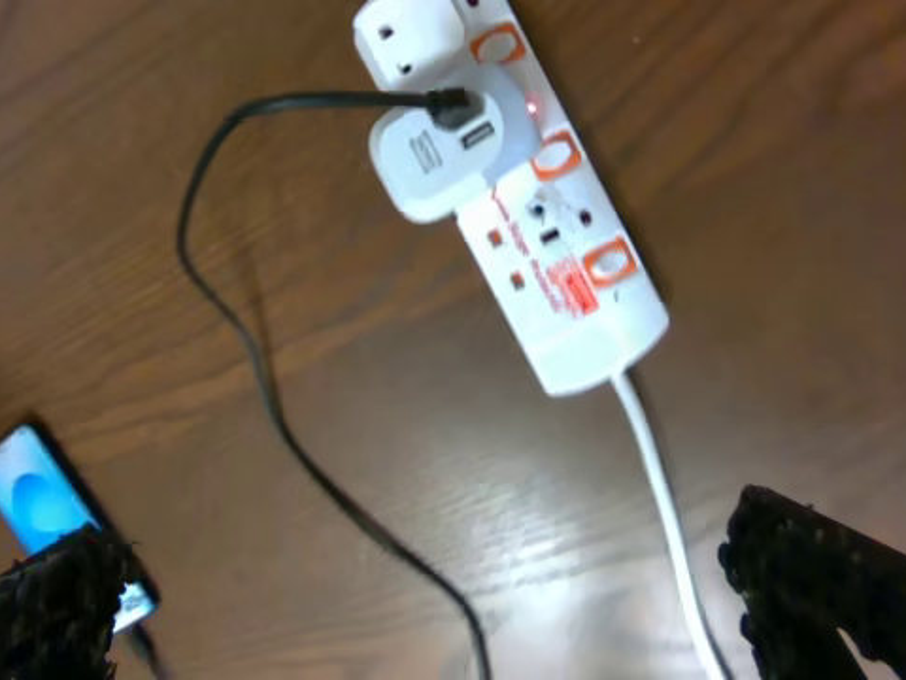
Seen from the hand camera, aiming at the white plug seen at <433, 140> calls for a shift up.
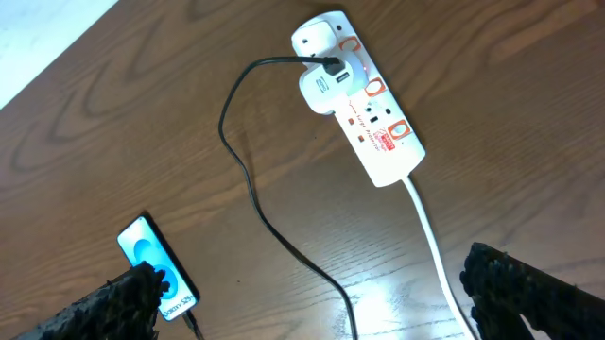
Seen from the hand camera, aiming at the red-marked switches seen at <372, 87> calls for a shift up.
